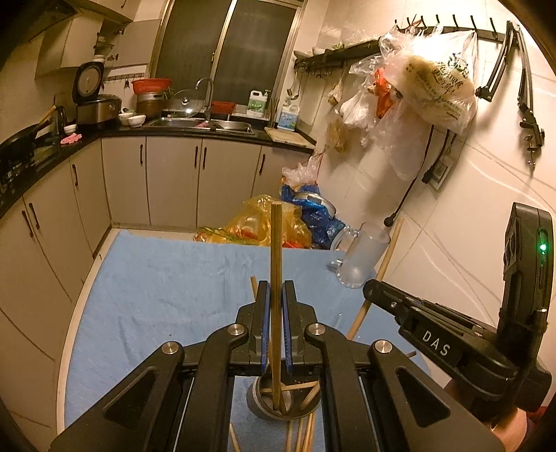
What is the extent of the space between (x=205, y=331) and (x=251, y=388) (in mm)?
127

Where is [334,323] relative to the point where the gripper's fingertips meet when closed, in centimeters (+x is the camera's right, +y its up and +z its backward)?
(11.7, -15.2, -26.5)

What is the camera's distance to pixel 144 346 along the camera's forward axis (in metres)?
0.257

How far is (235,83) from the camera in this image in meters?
1.433

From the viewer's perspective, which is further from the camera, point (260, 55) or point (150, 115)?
point (260, 55)

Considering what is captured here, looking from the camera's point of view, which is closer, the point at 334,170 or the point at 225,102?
the point at 334,170

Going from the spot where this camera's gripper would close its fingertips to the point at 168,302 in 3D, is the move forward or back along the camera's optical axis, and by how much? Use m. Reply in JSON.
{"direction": "forward", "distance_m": 0.210}

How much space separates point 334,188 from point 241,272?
77.5cm

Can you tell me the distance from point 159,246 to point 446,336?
20.06 inches

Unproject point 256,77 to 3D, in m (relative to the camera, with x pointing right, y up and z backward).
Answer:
(-0.167, 1.285, -1.435)

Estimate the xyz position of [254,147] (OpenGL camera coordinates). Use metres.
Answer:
(-0.137, 0.512, -1.225)

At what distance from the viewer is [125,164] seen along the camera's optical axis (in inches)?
42.28

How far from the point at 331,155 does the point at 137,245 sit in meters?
1.013

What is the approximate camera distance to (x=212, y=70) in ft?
4.280

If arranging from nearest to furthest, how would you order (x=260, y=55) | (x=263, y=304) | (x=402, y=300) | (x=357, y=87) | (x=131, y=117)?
(x=263, y=304) → (x=402, y=300) → (x=357, y=87) → (x=131, y=117) → (x=260, y=55)

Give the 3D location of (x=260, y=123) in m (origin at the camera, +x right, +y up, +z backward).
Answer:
(-0.129, 0.873, -1.566)

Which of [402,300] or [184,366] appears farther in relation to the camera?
[402,300]

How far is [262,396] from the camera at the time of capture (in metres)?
0.198

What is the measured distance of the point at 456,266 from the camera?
1.359 ft

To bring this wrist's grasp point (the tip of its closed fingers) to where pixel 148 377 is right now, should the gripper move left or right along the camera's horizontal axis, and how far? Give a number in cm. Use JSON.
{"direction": "left", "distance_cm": 4.0}

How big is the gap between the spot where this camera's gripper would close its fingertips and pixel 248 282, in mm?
315

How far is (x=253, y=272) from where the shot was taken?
0.460 metres

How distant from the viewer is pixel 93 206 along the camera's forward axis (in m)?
0.999

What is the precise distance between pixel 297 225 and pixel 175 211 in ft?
3.165

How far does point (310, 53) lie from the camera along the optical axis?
1.066 m

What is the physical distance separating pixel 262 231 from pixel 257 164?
0.702m

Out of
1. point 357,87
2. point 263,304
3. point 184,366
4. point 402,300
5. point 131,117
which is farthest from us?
point 131,117
